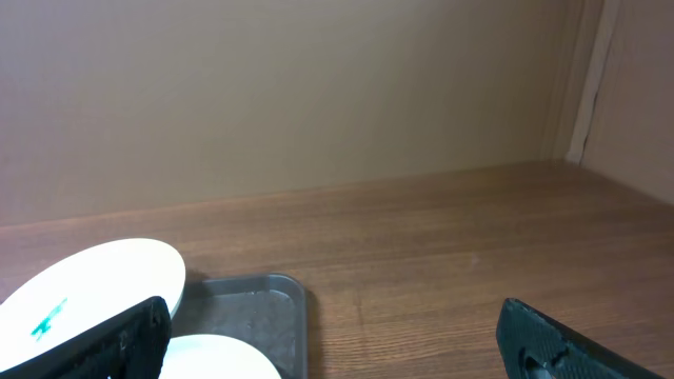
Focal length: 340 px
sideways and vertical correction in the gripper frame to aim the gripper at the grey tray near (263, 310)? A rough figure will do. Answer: 3 inches to the left, 8 inches down
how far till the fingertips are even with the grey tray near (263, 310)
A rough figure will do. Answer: 8 inches
